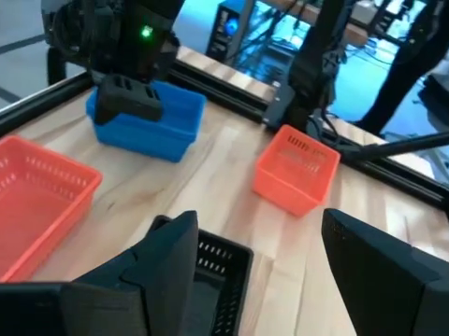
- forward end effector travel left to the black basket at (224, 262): 0.188 meters
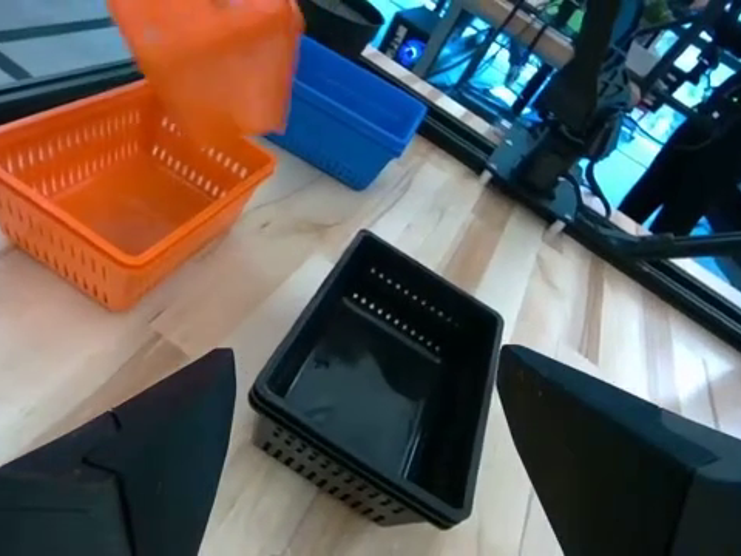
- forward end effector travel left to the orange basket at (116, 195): 0.252 meters
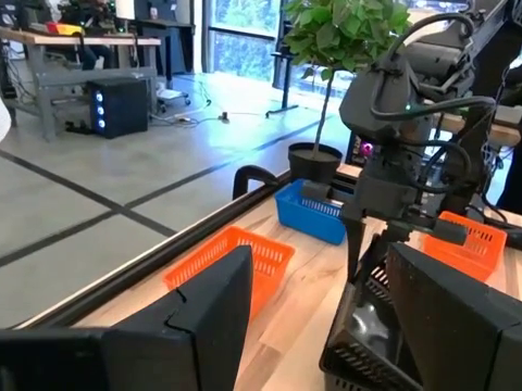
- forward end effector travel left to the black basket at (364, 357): 0.156 meters
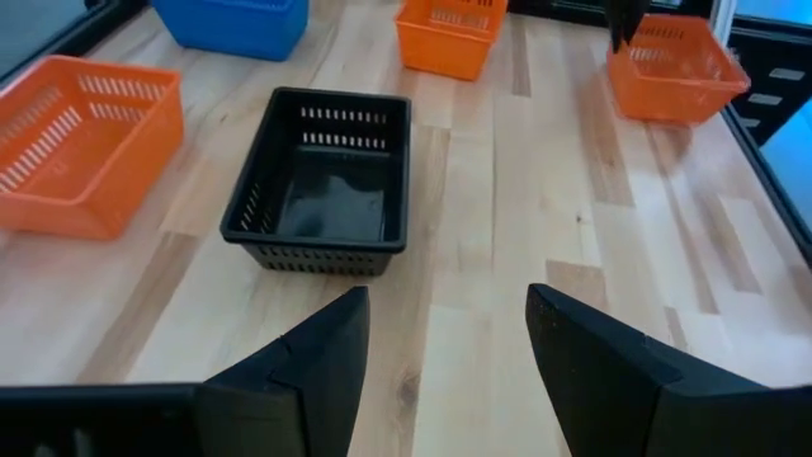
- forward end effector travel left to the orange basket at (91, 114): 0.283 meters
